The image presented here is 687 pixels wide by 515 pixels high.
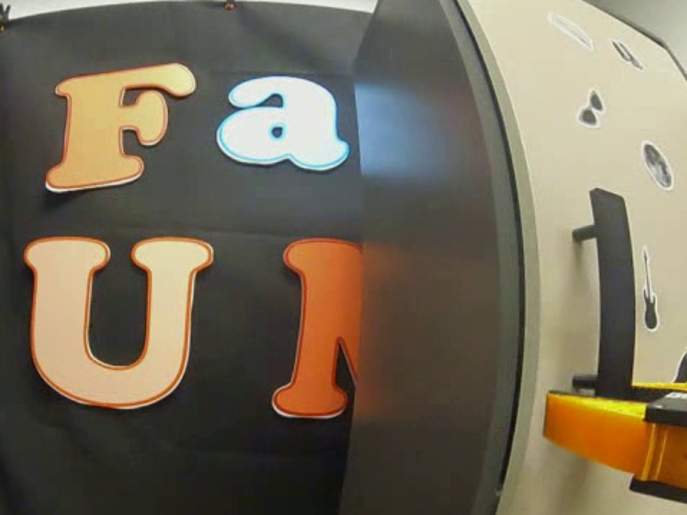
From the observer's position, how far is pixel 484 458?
0.265m

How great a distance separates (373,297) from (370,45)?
410mm

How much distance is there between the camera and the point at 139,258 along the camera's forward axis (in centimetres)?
68.8

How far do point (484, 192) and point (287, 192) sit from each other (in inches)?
20.02

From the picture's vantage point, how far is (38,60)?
0.749 meters

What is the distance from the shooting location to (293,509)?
650 millimetres

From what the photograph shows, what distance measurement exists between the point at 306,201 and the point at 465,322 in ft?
1.638

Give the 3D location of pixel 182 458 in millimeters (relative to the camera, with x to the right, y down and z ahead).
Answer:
(-239, 360, 624)

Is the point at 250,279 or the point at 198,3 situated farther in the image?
the point at 198,3

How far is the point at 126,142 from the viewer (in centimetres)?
75.4

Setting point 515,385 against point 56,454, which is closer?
point 515,385

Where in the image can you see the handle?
[613,281]

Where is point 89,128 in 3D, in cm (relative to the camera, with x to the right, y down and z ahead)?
(-44.5, -29.5, 73.5)

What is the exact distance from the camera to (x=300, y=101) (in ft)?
2.801

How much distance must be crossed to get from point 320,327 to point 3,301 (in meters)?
0.555

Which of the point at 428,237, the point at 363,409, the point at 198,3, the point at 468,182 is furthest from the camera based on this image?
the point at 198,3

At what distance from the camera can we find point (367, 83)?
25.44 inches

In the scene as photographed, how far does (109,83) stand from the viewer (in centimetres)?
76.8
